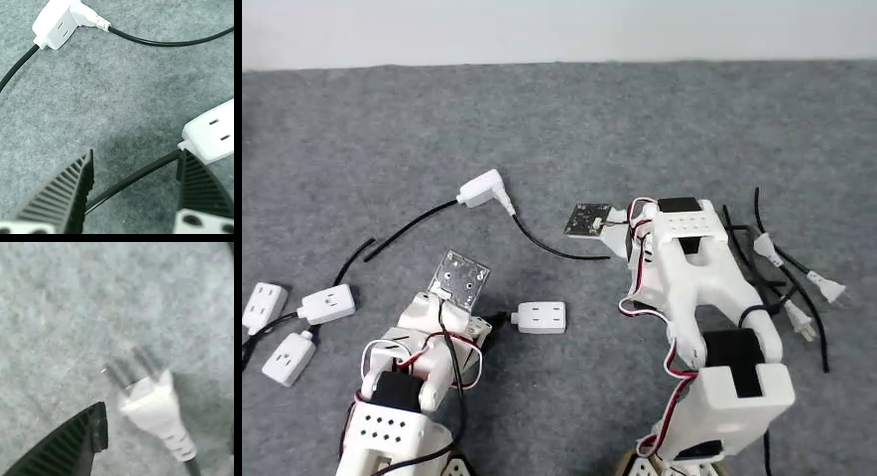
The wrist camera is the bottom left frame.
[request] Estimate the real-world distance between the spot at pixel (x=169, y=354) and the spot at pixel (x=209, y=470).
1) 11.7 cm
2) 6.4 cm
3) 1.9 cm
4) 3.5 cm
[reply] 2) 6.4 cm
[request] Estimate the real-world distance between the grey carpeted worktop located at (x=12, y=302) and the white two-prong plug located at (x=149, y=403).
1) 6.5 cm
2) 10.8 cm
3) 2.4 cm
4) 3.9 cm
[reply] 1) 6.5 cm
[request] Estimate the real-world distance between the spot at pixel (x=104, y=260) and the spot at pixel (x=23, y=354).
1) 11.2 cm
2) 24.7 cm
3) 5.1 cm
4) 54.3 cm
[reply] 3) 5.1 cm
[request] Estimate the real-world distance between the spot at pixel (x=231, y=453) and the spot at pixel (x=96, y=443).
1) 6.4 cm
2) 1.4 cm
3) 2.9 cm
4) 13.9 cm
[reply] 1) 6.4 cm
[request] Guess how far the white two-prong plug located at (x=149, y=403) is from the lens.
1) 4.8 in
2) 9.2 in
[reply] 1) 4.8 in
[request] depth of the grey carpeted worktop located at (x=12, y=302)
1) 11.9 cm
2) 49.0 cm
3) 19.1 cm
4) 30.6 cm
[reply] 1) 11.9 cm
